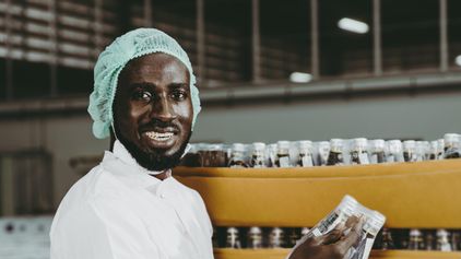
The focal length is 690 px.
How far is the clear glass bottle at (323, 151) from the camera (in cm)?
220.7
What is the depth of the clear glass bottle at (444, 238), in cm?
200.6
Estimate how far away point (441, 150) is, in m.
2.088
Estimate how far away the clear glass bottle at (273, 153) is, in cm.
226.7
